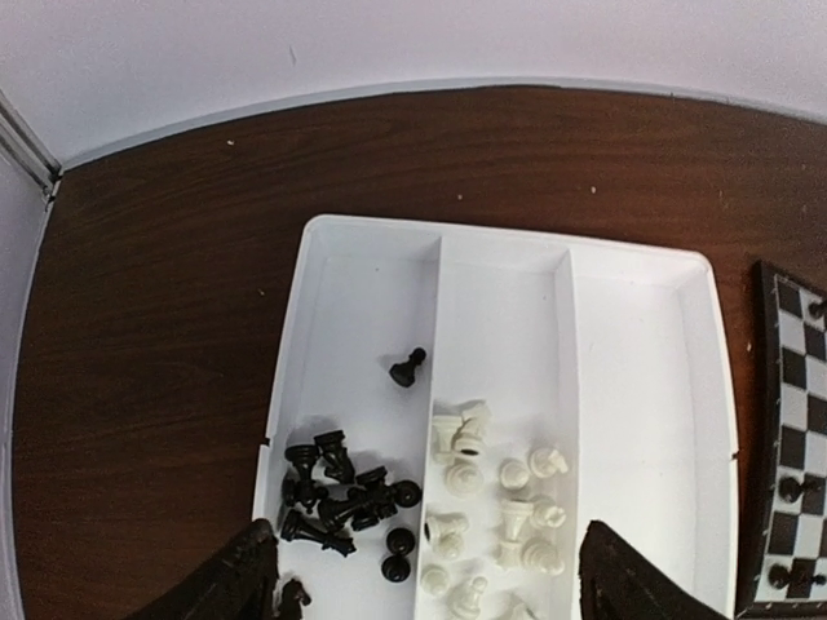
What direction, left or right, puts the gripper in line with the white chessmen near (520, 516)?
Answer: Right
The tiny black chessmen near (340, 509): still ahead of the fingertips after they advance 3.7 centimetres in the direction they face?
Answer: Yes
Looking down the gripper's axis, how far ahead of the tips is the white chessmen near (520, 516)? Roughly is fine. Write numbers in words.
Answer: Nine centimetres
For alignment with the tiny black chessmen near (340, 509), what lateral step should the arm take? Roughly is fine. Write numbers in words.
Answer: Left five centimetres
